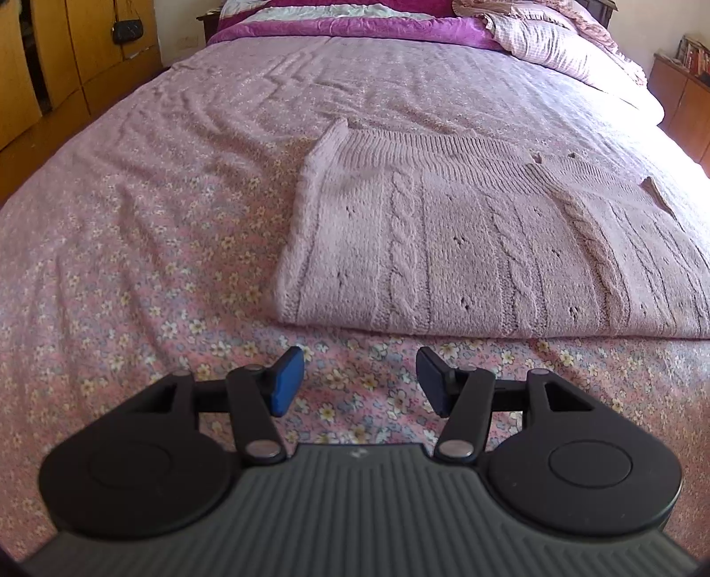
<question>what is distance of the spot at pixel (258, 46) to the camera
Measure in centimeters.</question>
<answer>77.6</answer>
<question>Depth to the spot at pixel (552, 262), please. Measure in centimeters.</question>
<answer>19.8</answer>
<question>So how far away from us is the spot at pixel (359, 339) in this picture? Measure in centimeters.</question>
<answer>17.9</answer>
